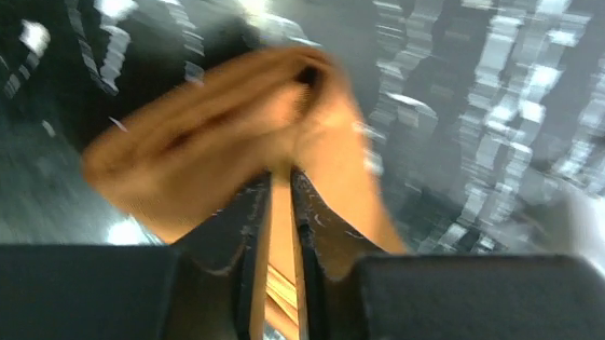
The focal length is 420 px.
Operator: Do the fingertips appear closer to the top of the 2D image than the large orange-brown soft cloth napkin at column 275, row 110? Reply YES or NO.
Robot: NO.
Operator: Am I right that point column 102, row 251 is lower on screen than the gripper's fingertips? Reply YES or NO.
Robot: YES.
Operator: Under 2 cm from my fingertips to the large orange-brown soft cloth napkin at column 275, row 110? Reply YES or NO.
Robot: NO.
